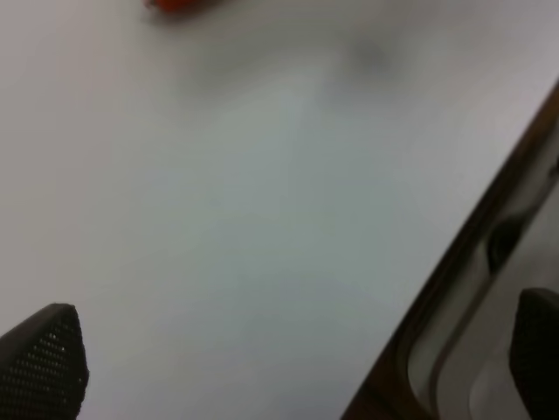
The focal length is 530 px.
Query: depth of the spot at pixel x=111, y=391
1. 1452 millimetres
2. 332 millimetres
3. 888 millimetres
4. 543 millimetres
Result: 2.
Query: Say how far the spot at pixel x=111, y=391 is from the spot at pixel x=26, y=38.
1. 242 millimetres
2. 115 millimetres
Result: 1.
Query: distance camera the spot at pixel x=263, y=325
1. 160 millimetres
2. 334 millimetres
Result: 2.
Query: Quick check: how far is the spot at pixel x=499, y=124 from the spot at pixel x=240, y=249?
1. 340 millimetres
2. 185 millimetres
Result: 2.
